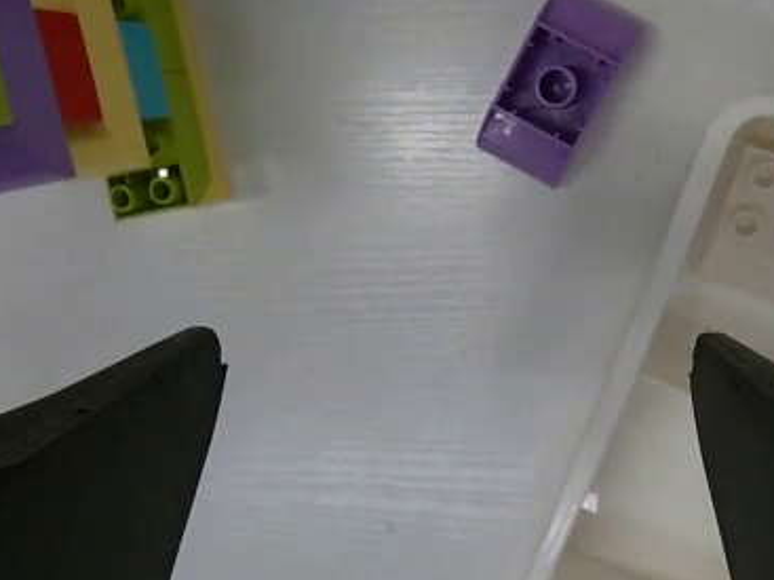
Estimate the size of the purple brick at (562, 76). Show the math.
Physical span ≈ 6.1 cm
Edges: (515, 165), (604, 0)
Span in pixels = √((604 - 515)² + (165 - 0)²) = 187 px
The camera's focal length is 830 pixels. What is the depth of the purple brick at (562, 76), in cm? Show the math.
Depth = focal length · physical span / span in pixels = 830 · 6.1 / 187 = 27.1 cm
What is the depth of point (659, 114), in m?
0.28
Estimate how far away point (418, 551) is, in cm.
32.6
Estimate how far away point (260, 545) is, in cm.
33.8
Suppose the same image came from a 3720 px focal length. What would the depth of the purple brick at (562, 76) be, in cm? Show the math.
Depth = focal length · physical span / span in pixels = 3720 · 6.1 / 187 = 121.3 cm
